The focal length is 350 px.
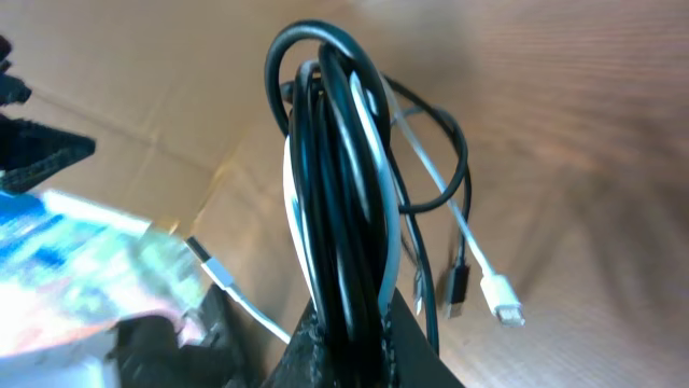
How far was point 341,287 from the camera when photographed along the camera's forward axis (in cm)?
7.3

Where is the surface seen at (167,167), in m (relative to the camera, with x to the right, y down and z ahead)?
(-0.454, -0.064, 0.907)

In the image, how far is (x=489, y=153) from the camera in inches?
12.98

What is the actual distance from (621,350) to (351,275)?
0.225 metres

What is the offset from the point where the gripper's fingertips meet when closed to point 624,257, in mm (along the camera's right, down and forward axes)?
(182, 7, 126)

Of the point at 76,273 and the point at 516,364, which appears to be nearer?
the point at 516,364

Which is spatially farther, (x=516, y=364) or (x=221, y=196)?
(x=221, y=196)

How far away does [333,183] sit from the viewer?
0.076 metres

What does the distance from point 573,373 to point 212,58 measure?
91.8cm

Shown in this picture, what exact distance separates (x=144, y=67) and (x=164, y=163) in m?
0.235

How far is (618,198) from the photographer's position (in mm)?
236

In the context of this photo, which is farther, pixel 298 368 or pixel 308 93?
pixel 308 93

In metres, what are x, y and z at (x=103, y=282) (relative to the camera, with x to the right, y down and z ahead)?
(-0.638, 0.243, 0.931)

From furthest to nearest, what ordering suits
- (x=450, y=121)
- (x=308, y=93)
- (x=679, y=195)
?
(x=450, y=121), (x=679, y=195), (x=308, y=93)

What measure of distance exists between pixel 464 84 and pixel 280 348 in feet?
1.309

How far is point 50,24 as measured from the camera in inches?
27.95

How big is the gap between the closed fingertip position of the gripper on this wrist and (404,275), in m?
0.264

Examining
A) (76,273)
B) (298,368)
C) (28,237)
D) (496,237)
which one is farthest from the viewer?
(76,273)

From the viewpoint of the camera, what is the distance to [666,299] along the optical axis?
0.655 feet

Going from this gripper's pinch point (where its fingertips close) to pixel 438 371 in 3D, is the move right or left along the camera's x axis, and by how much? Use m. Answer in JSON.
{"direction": "right", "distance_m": 0.017}

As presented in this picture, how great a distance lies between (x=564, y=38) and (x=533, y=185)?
14.6 centimetres

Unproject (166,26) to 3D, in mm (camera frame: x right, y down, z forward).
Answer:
(-404, -383, 801)

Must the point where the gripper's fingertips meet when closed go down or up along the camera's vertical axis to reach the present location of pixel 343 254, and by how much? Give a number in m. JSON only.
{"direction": "up", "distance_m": 0.022}

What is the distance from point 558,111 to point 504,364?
208 mm

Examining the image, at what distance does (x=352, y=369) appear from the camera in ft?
0.219

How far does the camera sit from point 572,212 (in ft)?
0.835

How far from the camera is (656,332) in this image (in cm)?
19.7
